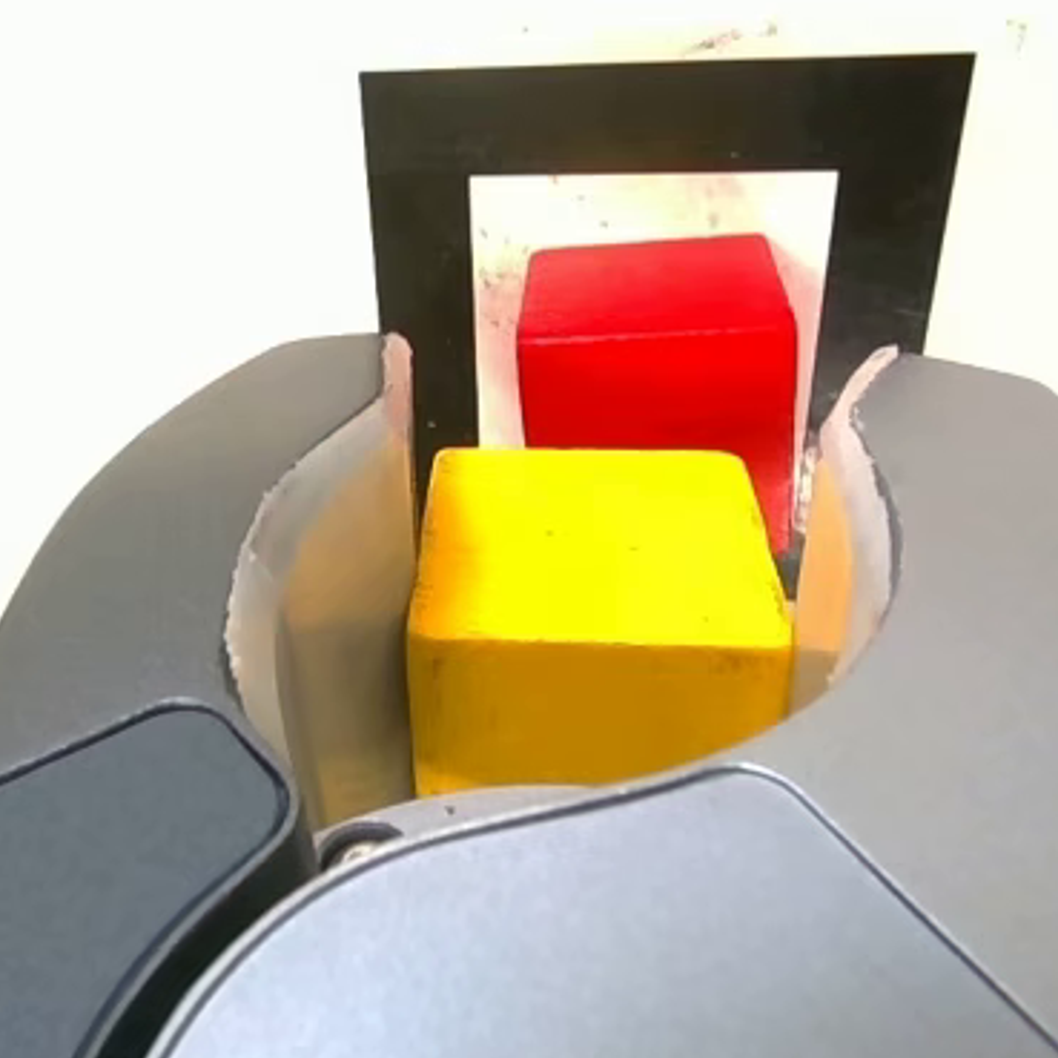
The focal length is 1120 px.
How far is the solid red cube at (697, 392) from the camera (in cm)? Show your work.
Actual span ≈ 4.0 cm
Edges: (520, 392), (795, 392)
Span in pixels = 795 - 520 = 275 px
Depth = focal length * actual span / span in pixels = 1120 * 4.0 / 275 = 16.3 cm
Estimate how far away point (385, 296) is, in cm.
20.9
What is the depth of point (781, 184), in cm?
18.7
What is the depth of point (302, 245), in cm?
20.7
